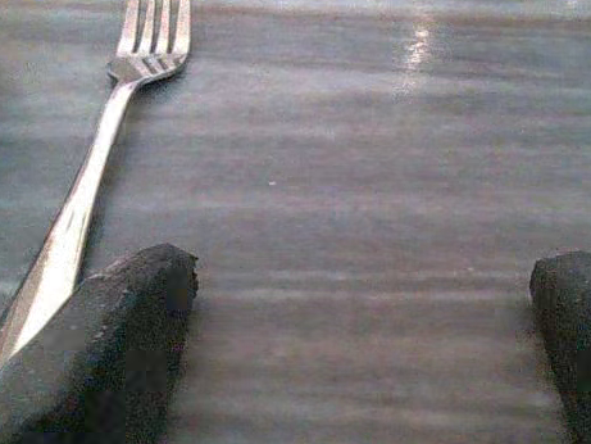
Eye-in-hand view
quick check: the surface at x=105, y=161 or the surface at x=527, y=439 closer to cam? The surface at x=527, y=439.
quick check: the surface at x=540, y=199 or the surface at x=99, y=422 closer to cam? The surface at x=99, y=422.
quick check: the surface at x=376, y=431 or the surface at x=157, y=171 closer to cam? The surface at x=376, y=431.
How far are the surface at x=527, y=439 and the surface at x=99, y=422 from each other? 2.7in.
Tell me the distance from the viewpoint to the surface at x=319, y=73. 6.6in.
